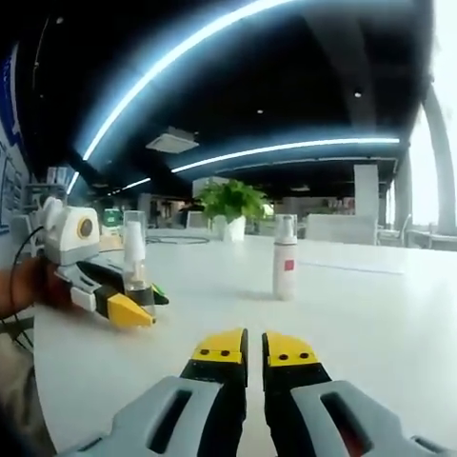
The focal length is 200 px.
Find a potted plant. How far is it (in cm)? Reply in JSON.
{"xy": [228, 202], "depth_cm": 92.3}
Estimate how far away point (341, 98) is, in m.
2.270
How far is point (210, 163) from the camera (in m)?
4.524
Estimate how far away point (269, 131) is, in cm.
339.0
